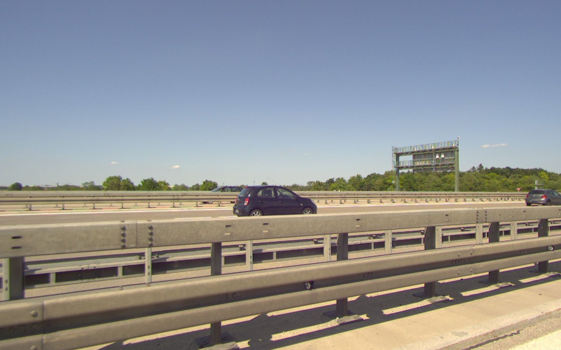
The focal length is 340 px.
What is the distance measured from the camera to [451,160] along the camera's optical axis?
6145 centimetres

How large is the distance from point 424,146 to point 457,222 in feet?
223

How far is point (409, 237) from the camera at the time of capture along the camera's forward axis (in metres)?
6.56

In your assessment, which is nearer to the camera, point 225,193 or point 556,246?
point 556,246

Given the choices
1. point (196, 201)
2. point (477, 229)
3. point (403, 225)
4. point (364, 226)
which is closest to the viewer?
point (364, 226)

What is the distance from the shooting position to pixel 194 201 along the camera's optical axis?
506 inches

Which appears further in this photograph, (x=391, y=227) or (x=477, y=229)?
(x=477, y=229)

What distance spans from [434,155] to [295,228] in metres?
69.5

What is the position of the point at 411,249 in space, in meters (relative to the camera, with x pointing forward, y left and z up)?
(8.69, -3.43, -1.87)

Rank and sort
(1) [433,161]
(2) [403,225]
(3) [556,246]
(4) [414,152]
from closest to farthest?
(2) [403,225] → (3) [556,246] → (1) [433,161] → (4) [414,152]

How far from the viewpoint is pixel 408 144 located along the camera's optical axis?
70.7m

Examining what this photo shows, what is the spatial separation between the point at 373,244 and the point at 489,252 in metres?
2.31

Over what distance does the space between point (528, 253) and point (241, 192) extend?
11730mm

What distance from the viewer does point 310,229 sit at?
120 inches

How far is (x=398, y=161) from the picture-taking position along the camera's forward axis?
73790 millimetres

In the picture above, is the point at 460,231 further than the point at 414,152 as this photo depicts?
No

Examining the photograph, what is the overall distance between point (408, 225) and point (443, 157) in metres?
67.7

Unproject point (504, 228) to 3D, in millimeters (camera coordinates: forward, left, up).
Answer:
(8033, -5494, -1258)

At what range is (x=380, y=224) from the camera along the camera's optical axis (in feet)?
11.4

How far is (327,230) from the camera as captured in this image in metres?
3.18

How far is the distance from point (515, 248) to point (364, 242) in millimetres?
2357

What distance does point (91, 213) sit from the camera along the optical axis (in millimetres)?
15710

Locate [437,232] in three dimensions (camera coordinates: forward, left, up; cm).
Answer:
(645, -307, -108)
